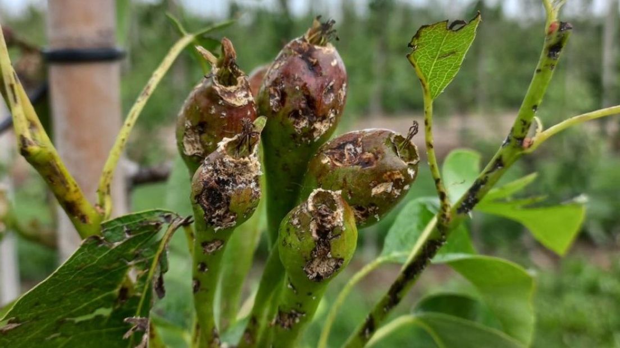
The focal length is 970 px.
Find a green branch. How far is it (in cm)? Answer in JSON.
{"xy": [136, 112], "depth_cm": 21.6}
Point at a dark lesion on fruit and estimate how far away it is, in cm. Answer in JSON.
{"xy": [323, 236], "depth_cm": 17.4}
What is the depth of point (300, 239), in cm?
17.6
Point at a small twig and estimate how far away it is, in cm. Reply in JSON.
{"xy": [475, 191], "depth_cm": 19.5}
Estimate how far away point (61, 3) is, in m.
0.297
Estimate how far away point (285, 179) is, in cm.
20.5
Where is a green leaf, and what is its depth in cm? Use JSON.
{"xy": [542, 220], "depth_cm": 28.3}
